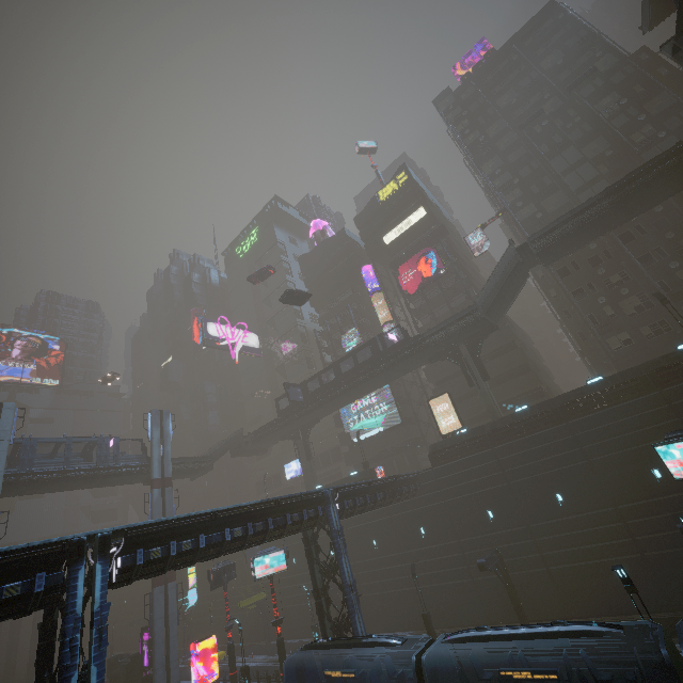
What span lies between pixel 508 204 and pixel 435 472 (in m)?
32.7

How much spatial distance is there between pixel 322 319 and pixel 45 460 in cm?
4132

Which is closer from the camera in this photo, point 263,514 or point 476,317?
point 263,514

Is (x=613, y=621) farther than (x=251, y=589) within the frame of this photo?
No

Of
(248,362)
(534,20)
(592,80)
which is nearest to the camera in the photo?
(592,80)

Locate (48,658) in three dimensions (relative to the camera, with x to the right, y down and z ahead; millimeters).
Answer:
(-10783, 11686, 12570)

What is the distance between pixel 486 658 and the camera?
863 inches

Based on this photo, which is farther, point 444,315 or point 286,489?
point 286,489

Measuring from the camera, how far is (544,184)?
1630 inches

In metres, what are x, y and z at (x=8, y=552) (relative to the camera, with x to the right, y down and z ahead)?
(-11.51, 7.27, 11.78)

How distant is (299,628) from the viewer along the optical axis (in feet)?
125

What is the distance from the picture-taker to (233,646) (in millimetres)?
27469

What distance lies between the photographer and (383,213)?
5612 centimetres

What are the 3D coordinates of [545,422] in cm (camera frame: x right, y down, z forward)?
(1643, 648, 2745)

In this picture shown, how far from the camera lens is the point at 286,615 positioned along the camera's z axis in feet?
129

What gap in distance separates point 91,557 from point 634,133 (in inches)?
2193

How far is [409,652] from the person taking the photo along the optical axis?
2619cm

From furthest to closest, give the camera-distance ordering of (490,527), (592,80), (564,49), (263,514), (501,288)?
(564,49) > (592,80) > (501,288) > (490,527) > (263,514)

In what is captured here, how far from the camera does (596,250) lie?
120ft

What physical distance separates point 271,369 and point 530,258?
5439cm

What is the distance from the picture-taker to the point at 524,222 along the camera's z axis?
133ft

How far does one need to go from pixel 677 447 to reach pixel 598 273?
28.9m

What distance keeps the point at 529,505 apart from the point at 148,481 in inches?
1537
